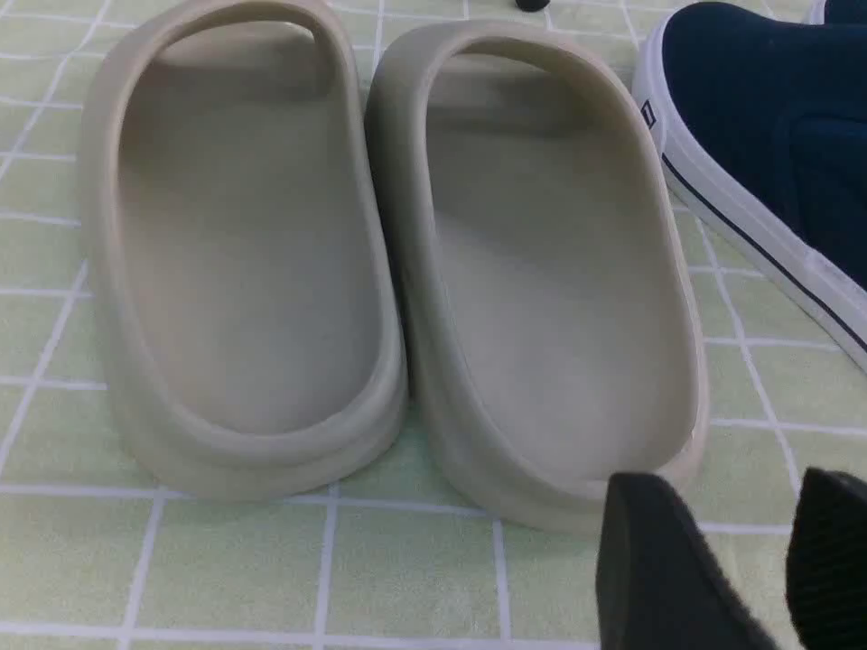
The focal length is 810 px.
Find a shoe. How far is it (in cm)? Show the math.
Pixel: (552, 319)
Edges: (402, 299), (680, 247)
Span in the image = √((680 - 402)² + (299 - 247)²) = 283 px
Real span ≈ 9.3 cm
Depth = focal length · real span / span in the image = 810 · 9.3 / 283 = 26.6 cm
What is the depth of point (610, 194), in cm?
30.2
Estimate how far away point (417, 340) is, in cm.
24.7
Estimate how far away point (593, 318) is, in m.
0.271
